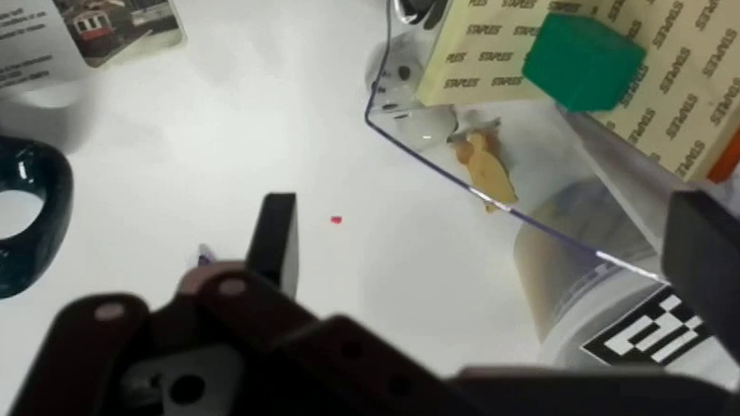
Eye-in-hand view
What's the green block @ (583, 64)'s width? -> 0.043 m.
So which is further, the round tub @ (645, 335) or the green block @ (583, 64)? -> The round tub.
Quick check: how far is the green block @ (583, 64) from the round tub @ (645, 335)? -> 0.144 m.
